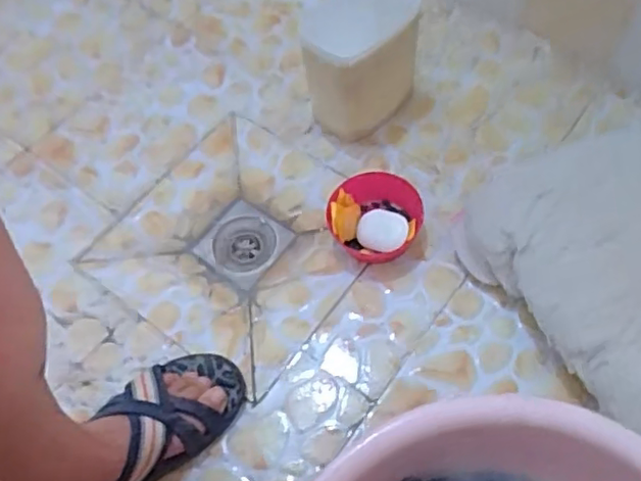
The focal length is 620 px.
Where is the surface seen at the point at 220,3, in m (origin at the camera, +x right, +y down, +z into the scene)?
(-0.155, -0.371, 0.977)

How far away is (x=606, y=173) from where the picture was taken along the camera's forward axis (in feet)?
2.248

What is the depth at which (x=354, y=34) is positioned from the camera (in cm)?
94.1

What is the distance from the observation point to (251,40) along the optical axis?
98.1 centimetres

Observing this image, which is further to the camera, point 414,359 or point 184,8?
point 184,8

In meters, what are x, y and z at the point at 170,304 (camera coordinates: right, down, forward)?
(-0.177, 0.076, 0.766)

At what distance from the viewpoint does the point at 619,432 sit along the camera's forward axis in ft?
1.613

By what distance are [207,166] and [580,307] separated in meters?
0.504

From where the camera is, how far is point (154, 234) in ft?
2.663

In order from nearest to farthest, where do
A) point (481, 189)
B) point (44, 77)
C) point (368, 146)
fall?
1. point (481, 189)
2. point (368, 146)
3. point (44, 77)

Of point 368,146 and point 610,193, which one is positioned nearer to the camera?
point 610,193

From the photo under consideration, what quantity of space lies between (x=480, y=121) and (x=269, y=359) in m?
0.432

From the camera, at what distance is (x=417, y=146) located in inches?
32.69

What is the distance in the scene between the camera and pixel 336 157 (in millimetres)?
840

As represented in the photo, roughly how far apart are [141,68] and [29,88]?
0.155m

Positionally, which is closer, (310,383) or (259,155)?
(310,383)

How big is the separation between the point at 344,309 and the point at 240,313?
12.5 cm

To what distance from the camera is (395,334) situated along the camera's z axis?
72.7cm

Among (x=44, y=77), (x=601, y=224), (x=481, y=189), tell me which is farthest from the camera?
(x=44, y=77)

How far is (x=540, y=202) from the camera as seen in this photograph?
690 millimetres

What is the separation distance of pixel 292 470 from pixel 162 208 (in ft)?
1.206

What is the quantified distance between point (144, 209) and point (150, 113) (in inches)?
6.29

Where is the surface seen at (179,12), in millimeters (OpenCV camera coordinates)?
(-222, -359, 990)
